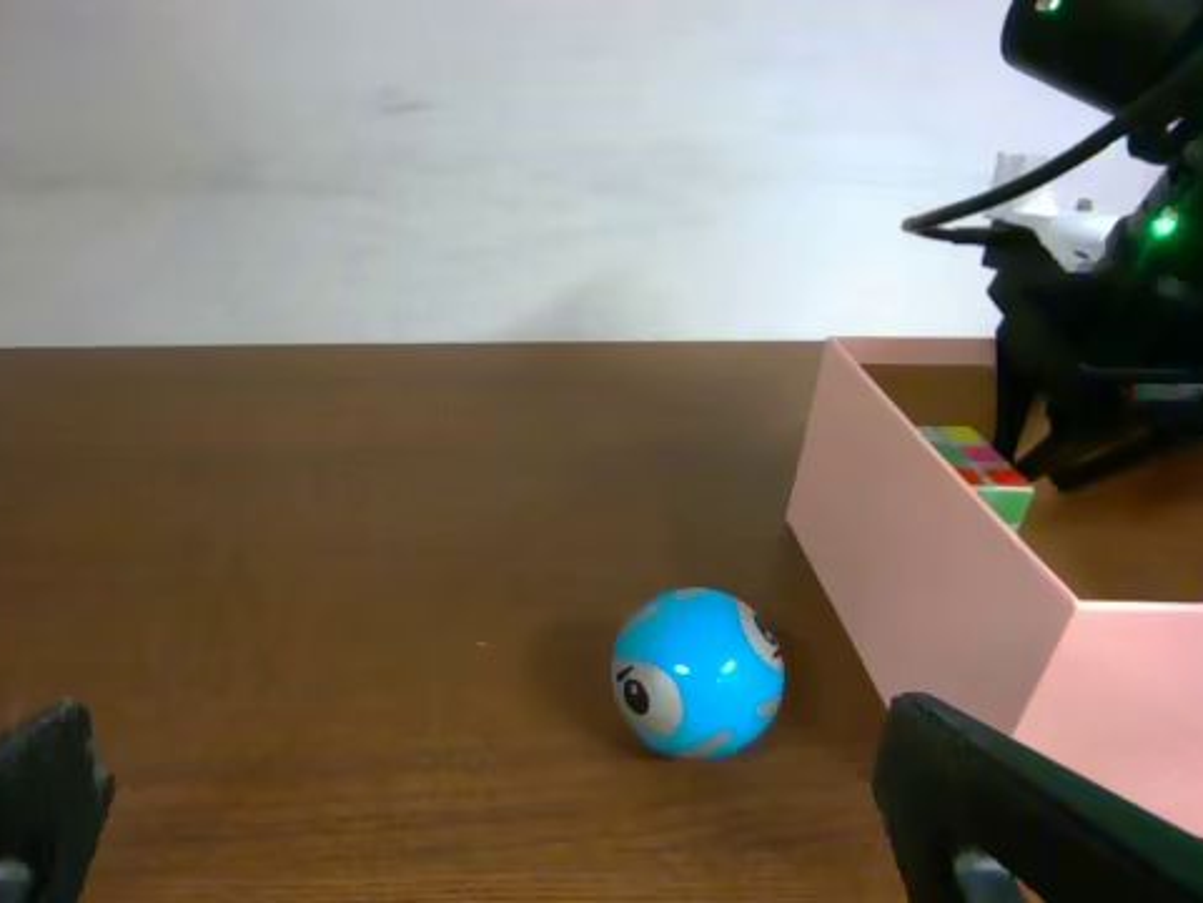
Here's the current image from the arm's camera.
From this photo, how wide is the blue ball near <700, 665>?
5.6 cm

